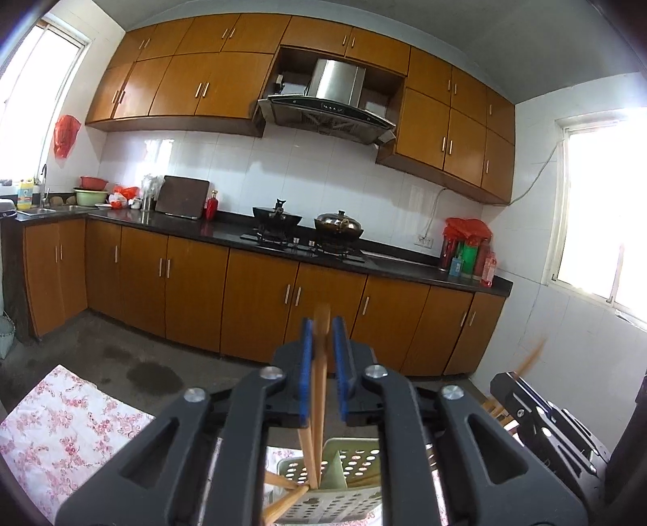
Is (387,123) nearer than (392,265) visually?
Yes

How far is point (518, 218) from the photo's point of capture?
1.482 meters

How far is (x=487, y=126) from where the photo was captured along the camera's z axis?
142.4 centimetres

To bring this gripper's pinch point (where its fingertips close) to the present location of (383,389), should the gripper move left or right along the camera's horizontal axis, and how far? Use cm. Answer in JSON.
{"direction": "right", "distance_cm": 2.0}

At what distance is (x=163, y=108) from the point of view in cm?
118.6

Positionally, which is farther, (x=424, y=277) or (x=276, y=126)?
(x=276, y=126)

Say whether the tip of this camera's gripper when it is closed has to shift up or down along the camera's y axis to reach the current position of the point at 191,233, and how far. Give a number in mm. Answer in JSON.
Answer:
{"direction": "up", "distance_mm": 203}

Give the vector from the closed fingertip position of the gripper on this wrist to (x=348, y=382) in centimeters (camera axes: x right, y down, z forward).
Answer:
(0.9, 0.4, -5.6)

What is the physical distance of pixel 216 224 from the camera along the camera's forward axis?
5.099 feet

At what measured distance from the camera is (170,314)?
1.276 m

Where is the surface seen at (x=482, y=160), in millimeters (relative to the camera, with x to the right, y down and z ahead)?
(1212, -782, 1479)

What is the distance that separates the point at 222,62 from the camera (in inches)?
45.64

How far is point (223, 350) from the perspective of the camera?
1360 mm

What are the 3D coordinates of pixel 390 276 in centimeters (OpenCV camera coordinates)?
(38.1, 7.0, 136.2)

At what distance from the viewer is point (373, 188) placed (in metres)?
1.820

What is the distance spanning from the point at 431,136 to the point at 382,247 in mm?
920

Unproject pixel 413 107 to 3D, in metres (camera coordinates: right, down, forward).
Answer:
(0.623, -1.066, 1.360)

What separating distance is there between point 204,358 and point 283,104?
5.297 feet

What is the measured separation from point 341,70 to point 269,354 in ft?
6.240

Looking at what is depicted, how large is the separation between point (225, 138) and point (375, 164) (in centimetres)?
118.4

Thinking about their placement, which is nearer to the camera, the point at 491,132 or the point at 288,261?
the point at 288,261

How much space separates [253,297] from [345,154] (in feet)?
4.052

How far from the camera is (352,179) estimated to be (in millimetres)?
1792

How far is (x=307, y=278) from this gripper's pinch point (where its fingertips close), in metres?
1.190

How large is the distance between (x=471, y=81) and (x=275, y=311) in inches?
89.59
